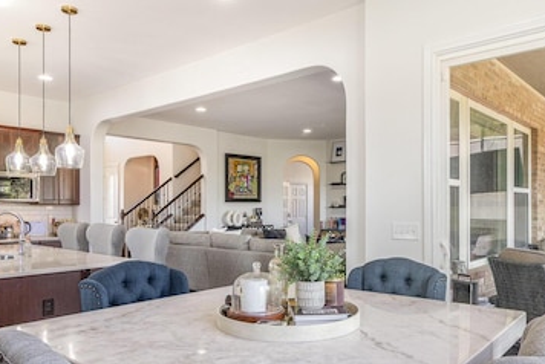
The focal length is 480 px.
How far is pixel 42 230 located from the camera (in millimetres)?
7250

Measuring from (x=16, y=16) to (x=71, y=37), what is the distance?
569mm

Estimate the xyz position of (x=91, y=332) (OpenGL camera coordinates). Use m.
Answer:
(-0.62, -0.52, -1.65)

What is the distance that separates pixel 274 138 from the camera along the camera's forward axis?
425 inches

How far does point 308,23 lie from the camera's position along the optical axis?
4.37 m

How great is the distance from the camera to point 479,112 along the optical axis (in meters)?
3.37

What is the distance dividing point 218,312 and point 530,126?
8.29 ft

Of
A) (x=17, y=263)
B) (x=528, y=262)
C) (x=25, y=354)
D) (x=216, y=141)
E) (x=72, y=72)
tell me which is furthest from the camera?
(x=216, y=141)

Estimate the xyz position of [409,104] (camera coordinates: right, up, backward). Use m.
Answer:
(0.96, 0.53, -3.40)

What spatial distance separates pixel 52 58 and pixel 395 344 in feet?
17.1

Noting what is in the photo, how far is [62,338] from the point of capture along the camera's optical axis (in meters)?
1.58

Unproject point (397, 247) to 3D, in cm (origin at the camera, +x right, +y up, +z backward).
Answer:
(90, -47, -342)

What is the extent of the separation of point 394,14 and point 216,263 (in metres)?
4.02

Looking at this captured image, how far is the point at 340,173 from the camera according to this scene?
11426 mm

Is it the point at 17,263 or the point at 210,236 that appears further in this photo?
the point at 210,236

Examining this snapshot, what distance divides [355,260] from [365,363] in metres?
2.62

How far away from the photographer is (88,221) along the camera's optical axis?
283 inches

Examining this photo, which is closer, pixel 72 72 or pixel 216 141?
pixel 72 72

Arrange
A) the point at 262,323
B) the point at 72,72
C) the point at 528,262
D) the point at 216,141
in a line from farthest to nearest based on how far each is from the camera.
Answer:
the point at 216,141 > the point at 72,72 > the point at 528,262 > the point at 262,323

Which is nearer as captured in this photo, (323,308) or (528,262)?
(323,308)

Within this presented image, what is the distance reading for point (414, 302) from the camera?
2.12 m

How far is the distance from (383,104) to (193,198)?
7.49 m

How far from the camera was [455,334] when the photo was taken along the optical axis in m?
1.56
